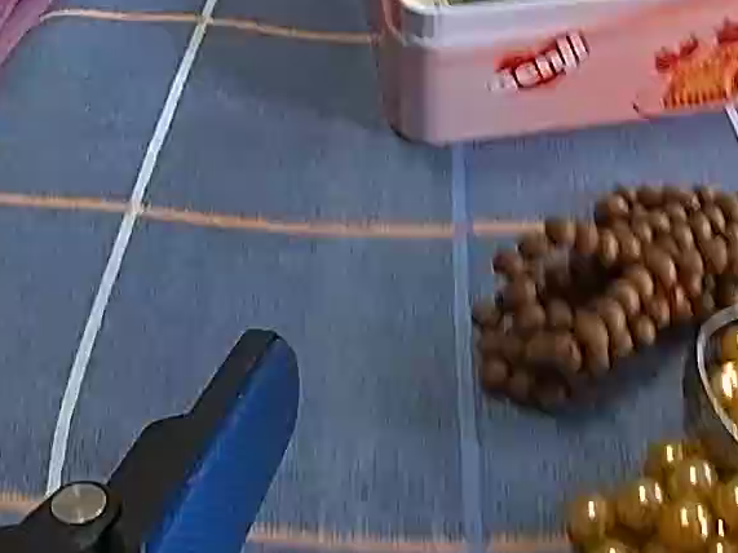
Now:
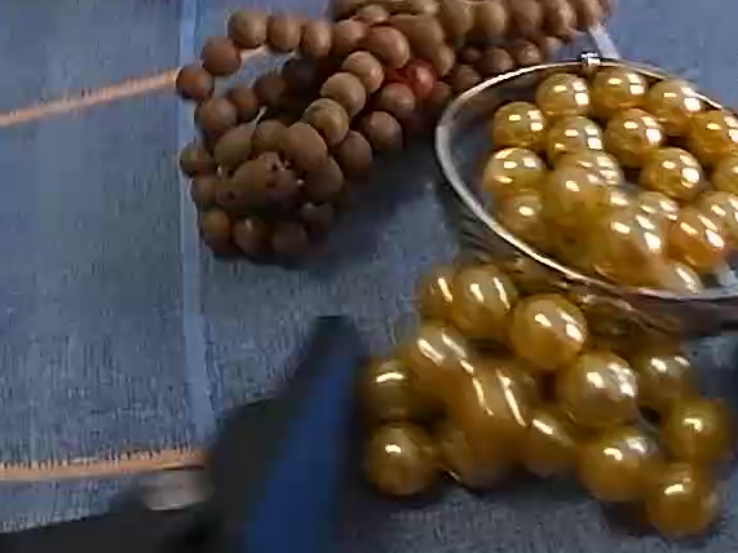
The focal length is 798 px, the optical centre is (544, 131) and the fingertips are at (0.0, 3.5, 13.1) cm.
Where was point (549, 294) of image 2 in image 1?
out of view
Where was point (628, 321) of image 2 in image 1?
out of view
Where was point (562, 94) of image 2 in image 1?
out of view
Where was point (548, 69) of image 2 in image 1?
out of view
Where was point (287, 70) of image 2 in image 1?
[573, 264]
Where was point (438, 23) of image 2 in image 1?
[699, 256]
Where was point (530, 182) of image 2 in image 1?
out of view
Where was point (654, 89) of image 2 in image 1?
out of view
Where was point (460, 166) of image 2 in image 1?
[707, 377]
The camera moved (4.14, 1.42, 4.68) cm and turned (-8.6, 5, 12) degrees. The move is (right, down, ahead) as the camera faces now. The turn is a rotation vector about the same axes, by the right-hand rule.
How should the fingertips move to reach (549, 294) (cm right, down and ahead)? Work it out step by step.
In image 1: out of view, so can't triangulate
Estimated depth ≈ 11.1 cm
Right of the camera = (x − centre x) × depth ÷ focal length = (549 − 544) × 11.1 ÷ 798 = 0.1 cm
Down from the camera = (y − centre y) × depth ÷ focal length = (294 − 131) × 11.1 ÷ 798 = 2.3 cm
From the fingertips = (right, down, depth) − fingertips = (0.1, 2.3, 11.1) − (0.0, 3.5, 13.1) = (0.1, -1.2, -2.0) cm
Would the fingertips close on that exact spot? maybe
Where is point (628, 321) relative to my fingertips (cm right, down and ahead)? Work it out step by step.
In image 1: out of view, so can't triangulate
Estimated depth ≈ 11.1 cm
Right of the camera = (x − centre x) × depth ÷ focal length = (628 − 544) × 11.1 ÷ 798 = 1.2 cm
Down from the camera = (y − centre y) × depth ÷ focal length = (321 − 131) × 11.1 ÷ 798 = 2.6 cm
From the fingertips = (right, down, depth) − fingertips = (1.2, 2.6, 11.1) − (0.0, 3.5, 13.1) = (1.2, -0.9, -2.0) cm
Would the fingertips close on that exact spot? maybe
